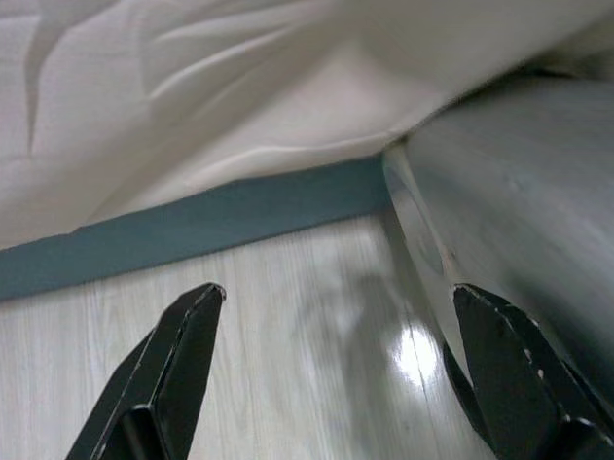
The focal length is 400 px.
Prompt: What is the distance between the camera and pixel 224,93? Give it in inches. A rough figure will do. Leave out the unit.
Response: 6

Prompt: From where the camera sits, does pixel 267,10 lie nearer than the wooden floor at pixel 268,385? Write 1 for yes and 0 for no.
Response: 1

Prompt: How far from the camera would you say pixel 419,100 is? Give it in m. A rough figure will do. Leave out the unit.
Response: 0.18

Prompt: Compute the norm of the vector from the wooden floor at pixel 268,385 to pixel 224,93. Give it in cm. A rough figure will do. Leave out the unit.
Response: 37

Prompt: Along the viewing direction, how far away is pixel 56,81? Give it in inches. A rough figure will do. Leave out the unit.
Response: 5

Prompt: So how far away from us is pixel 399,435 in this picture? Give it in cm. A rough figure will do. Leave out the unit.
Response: 41

